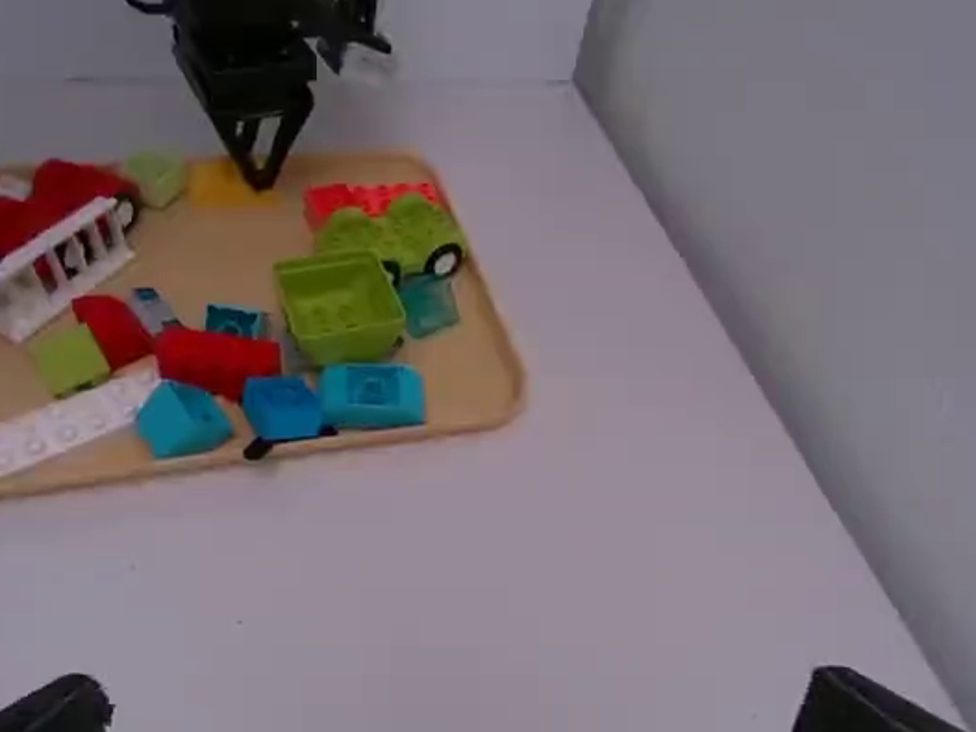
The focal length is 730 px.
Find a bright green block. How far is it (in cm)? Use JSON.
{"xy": [69, 362], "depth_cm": 39.0}
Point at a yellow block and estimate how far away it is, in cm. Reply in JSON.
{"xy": [217, 186], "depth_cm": 50.7}
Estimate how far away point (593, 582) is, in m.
0.383
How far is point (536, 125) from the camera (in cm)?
64.4
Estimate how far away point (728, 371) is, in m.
0.494
